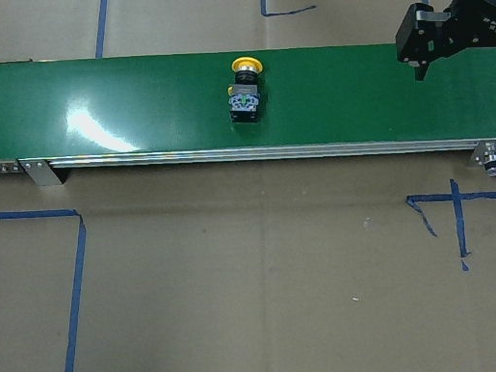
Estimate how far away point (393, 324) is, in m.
0.811
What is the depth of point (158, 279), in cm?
84.9
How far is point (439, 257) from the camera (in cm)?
84.1
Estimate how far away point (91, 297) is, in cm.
84.3
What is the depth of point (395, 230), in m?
0.862
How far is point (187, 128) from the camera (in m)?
0.862
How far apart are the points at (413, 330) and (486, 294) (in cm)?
10.4
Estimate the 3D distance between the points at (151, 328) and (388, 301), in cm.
29.3
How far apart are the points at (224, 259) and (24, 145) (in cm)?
29.6
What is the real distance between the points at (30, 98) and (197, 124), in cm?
23.2
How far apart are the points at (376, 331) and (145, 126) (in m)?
0.386
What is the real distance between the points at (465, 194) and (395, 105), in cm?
14.8
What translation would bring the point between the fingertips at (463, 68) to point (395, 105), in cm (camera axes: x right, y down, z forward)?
-3.4, 0.9, 17.2
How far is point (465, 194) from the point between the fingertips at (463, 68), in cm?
23.2
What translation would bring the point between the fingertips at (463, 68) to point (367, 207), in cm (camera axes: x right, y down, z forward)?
-6.7, 14.0, 18.6
